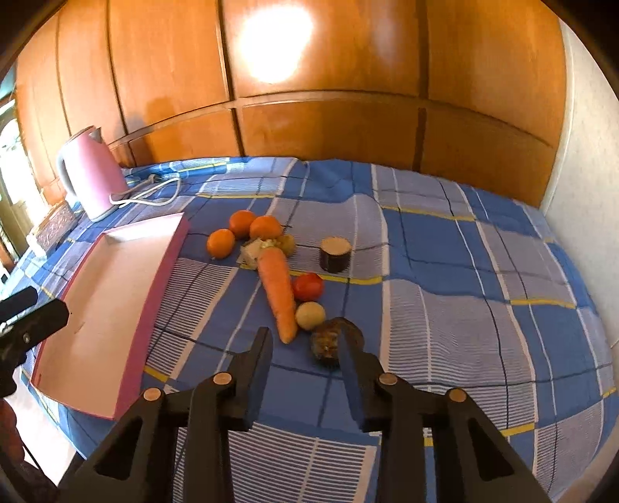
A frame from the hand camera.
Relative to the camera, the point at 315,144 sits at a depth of 45.2 centimetres.
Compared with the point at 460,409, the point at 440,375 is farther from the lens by 10.1 centimetres.
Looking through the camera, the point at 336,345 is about 17.4 centimetres away.
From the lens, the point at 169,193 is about 44.6 centimetres away.
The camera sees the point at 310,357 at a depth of 19.1 centimetres.
